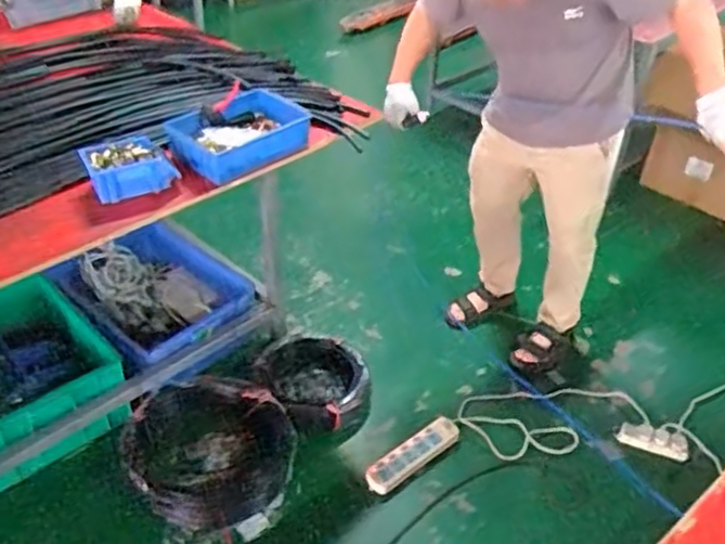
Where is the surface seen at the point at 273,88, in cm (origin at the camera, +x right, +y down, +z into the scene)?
(-23.4, -48.4, 185.0)

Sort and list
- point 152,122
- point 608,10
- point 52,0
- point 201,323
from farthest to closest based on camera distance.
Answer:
point 52,0 → point 201,323 → point 152,122 → point 608,10

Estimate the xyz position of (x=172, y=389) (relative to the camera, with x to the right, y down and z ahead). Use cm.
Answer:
(-50.8, 31.5, 187.9)

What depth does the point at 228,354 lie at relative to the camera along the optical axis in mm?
2008

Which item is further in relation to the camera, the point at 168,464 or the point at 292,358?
the point at 292,358

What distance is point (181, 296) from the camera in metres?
2.178

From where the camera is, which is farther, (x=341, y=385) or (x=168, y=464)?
(x=341, y=385)

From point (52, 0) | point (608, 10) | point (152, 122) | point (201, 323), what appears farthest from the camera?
point (52, 0)

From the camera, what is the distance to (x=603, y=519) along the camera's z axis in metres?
1.706

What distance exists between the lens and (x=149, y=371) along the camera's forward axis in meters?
1.893

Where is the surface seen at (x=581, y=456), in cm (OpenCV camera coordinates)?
(57.8, 48.8, 185.1)

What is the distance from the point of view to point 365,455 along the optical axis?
1.838 metres

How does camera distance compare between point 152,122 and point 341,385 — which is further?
point 341,385

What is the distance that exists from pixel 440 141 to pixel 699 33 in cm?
135.9

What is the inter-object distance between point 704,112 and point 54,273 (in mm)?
1861

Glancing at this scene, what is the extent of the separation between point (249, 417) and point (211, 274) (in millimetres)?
561

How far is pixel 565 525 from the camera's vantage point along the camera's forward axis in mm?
1703

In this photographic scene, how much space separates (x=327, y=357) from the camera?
2.048m

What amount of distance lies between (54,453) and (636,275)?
1.960 m

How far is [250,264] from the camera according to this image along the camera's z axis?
235.9 cm

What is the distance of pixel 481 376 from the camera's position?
2072 mm

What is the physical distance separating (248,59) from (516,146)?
74.7 cm

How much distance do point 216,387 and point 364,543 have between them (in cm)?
57.7
